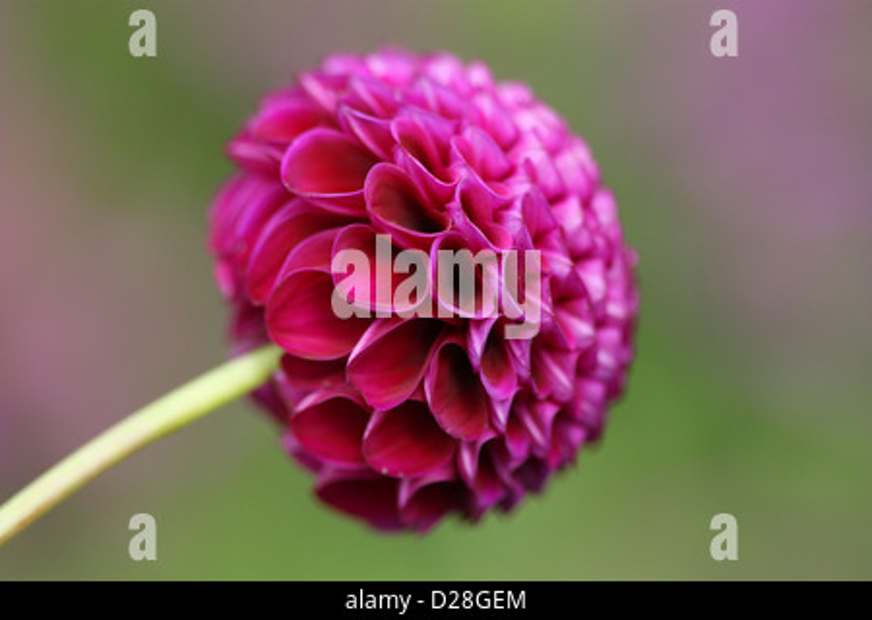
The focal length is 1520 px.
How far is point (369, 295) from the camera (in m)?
0.16
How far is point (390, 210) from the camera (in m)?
0.17
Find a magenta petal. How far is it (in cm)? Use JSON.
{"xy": [458, 394], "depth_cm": 16.6}
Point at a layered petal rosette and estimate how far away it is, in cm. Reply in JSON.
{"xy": [427, 347], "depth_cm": 16.7}
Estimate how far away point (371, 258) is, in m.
0.16
